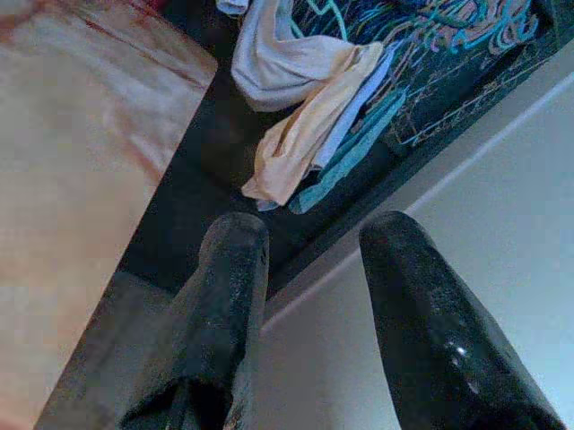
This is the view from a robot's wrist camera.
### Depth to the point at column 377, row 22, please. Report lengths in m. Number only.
0.584

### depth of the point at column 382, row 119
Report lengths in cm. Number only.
73.2

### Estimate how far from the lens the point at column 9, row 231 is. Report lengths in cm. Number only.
17.0

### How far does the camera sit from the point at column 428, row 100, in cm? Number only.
75.8

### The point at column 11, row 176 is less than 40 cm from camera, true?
Yes.

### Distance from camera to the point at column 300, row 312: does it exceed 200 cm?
No.

